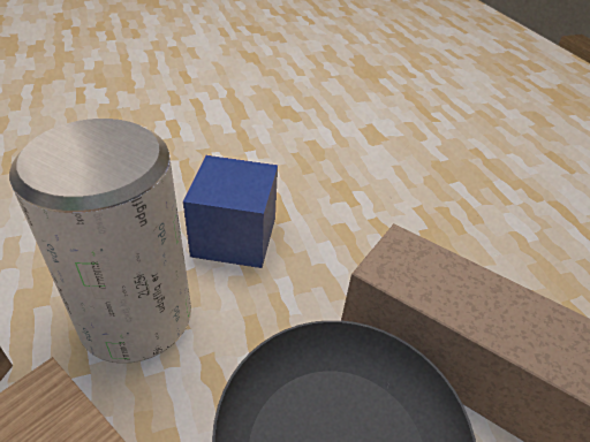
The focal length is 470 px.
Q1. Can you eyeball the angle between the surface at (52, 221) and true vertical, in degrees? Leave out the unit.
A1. 0

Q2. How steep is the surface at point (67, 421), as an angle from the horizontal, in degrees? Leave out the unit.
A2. 0

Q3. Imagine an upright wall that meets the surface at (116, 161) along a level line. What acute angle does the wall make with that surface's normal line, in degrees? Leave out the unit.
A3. 0

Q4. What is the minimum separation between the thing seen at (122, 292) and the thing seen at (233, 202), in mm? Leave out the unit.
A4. 24

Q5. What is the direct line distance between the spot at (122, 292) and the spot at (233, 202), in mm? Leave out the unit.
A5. 96

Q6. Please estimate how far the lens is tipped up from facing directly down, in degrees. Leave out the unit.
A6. 47

